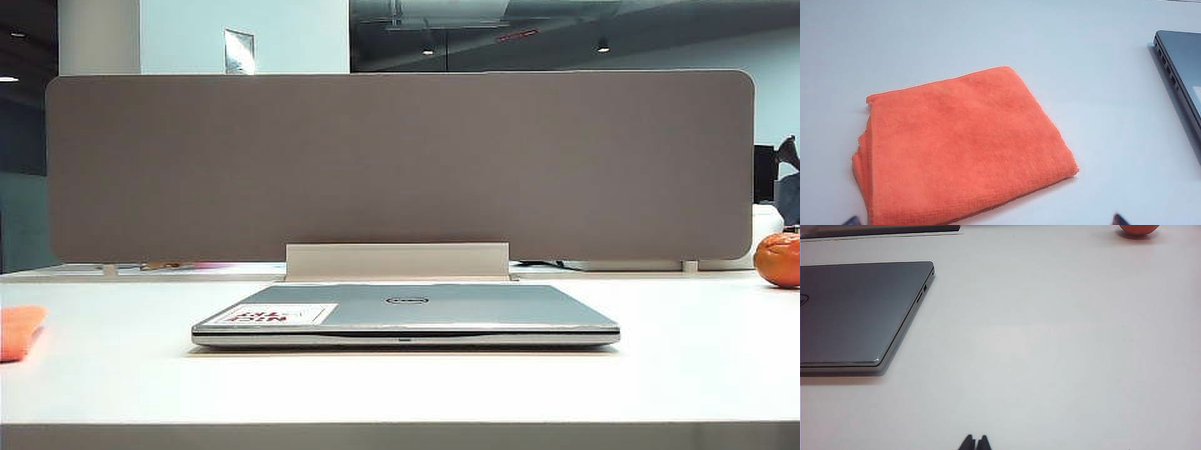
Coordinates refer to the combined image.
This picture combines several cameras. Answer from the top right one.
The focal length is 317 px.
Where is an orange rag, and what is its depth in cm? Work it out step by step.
Pixel: (961, 149)
Edge pixels: (854, 176), (1048, 117)
Size in the image = √((1048 - 854)² + (176 - 117)²) = 203 px
True size ≈ 16.5 cm
Distance = focal length · true size / size in the image = 317 · 16.5 / 203 = 25.8 cm
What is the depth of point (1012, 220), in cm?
22.6
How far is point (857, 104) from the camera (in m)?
0.321
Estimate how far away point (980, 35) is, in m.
0.450
